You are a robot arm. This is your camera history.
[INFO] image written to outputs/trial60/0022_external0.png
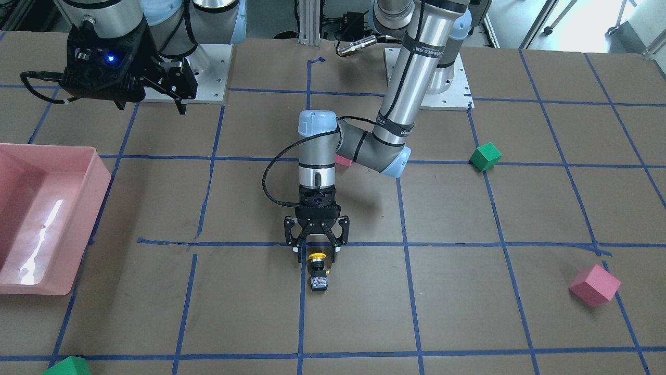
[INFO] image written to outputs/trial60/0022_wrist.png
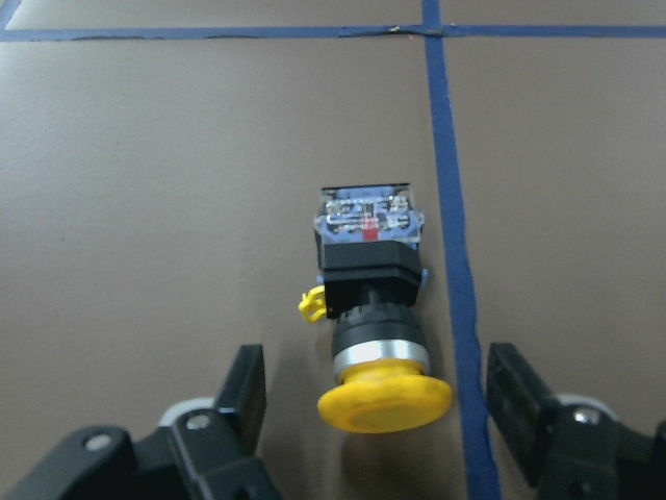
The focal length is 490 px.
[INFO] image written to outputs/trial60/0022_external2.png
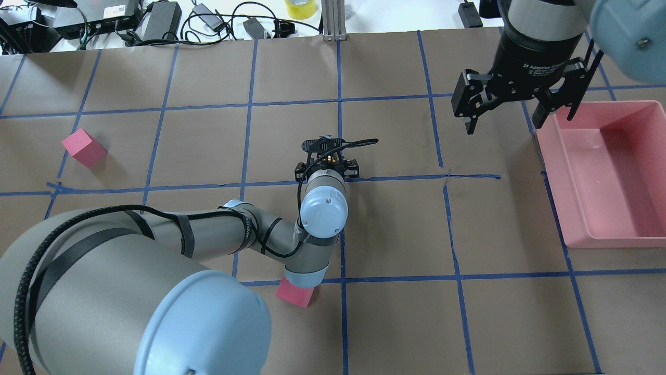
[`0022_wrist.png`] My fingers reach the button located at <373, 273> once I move 0.2 cm left, 3.2 cm up and 0.1 cm back.
